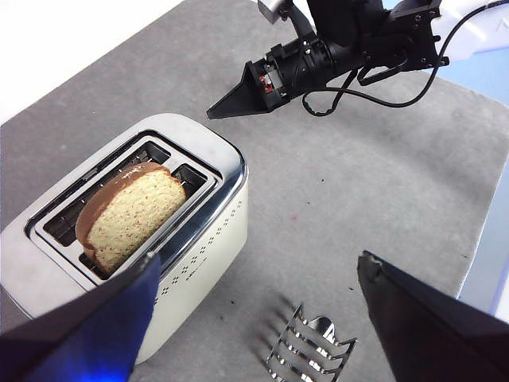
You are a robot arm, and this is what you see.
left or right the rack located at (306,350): right
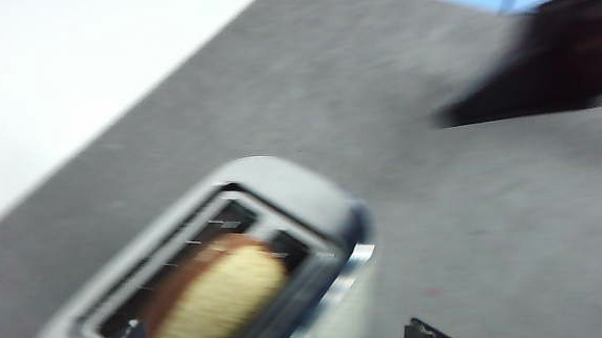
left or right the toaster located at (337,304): right
